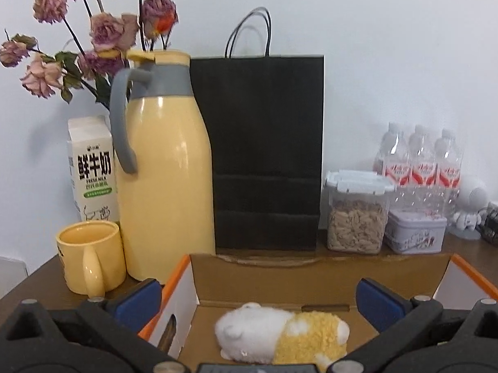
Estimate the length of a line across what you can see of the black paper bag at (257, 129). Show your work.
Real size: about 32.3 cm
Edges: (257, 57), (257, 248)
Size in pixels = 248 - 57 = 191 px
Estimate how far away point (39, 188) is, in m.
0.648
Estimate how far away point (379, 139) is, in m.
0.579
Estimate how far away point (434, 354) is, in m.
0.058
